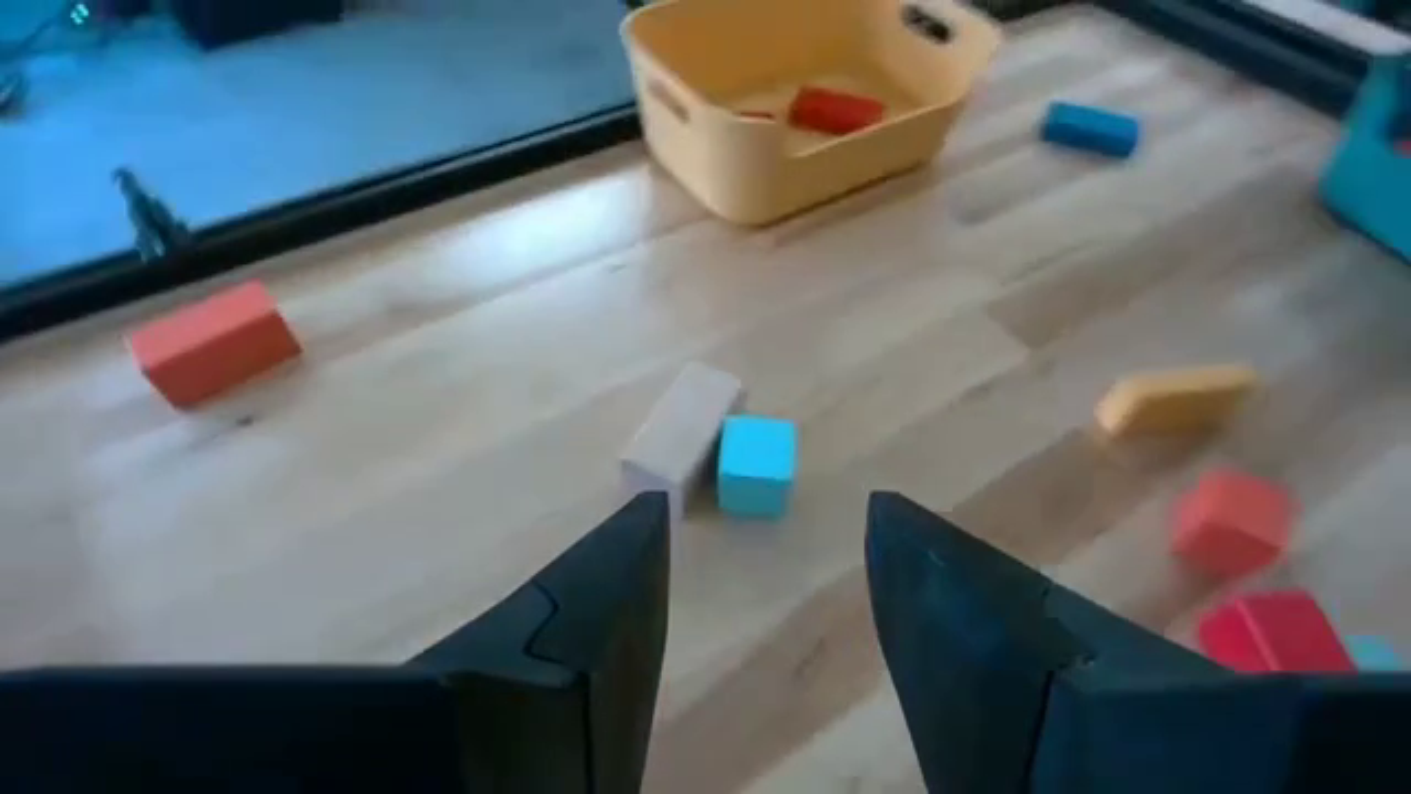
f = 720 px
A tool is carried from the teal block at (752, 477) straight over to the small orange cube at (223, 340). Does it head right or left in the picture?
Left.
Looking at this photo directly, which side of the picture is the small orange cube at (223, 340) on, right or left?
Left.
